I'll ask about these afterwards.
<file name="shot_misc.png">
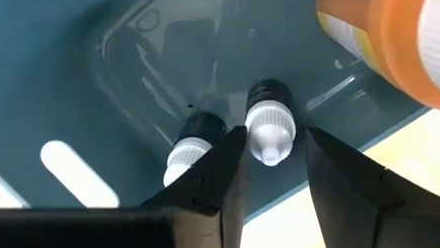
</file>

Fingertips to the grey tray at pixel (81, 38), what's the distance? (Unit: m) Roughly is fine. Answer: Roughly 0.09 m
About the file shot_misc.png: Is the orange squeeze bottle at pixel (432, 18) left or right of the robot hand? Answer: Right
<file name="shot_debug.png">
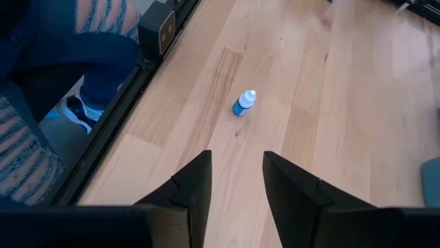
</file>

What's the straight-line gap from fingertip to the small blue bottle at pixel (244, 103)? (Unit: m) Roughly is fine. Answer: Roughly 0.17 m
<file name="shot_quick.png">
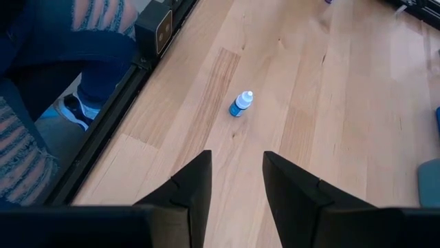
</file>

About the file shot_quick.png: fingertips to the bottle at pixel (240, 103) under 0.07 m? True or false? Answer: False
